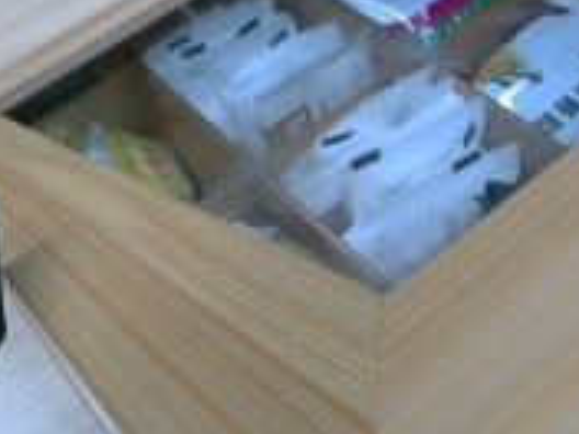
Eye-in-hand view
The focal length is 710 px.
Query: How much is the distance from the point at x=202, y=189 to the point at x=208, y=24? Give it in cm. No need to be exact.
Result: 7 cm
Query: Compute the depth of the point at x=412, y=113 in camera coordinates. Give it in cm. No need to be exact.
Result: 22 cm
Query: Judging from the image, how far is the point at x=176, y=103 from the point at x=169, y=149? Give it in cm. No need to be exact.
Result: 2 cm
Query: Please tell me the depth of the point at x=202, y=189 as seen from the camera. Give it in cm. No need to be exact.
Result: 24 cm
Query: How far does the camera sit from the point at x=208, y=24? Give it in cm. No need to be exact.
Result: 26 cm
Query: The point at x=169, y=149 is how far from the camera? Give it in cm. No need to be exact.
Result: 25 cm
